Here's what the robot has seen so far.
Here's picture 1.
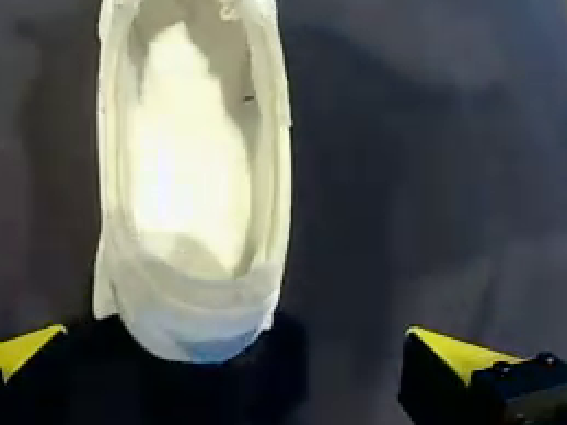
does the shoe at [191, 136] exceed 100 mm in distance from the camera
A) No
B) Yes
B)
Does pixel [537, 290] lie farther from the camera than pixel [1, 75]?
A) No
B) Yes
B)
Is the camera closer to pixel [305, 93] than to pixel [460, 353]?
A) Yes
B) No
B)
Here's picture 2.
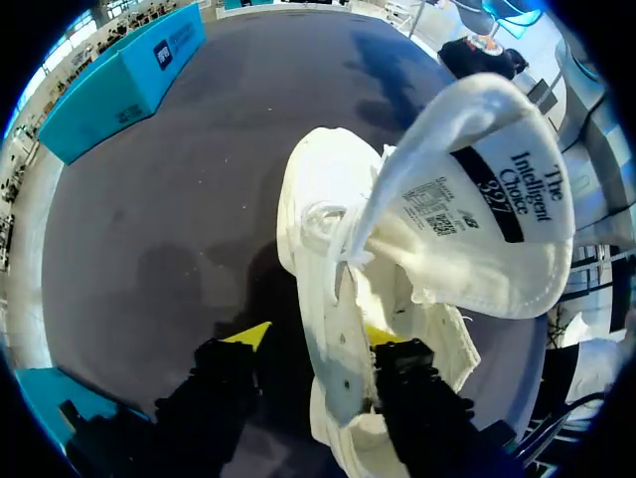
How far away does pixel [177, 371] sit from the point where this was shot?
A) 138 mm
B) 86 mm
A)
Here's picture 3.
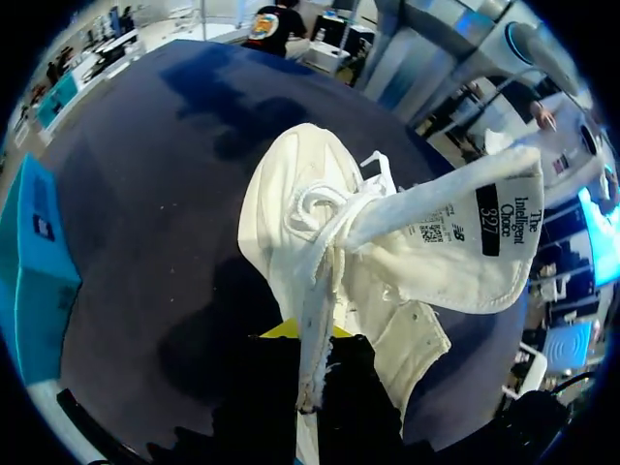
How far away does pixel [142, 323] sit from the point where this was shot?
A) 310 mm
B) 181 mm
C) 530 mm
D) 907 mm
B)
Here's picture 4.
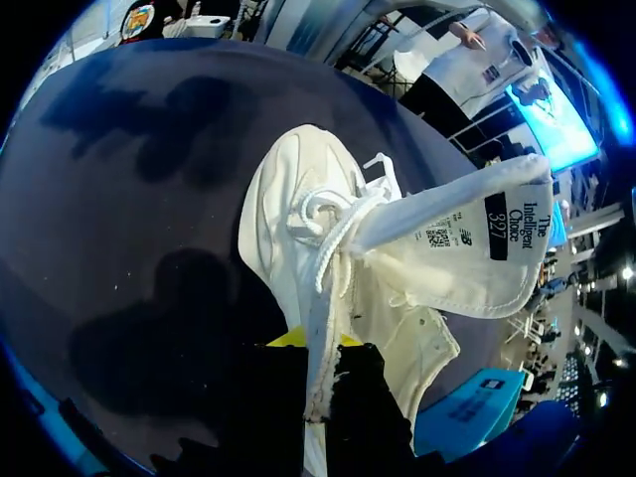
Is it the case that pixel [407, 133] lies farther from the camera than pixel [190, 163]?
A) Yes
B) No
A)
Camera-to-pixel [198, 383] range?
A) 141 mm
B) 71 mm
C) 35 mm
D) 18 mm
A)
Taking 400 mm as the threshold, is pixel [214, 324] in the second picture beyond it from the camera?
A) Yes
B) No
B)
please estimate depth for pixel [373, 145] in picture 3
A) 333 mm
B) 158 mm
A)
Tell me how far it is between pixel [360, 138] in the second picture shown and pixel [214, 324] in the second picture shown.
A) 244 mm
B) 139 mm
A)
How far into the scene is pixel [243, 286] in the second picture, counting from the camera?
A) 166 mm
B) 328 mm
A)
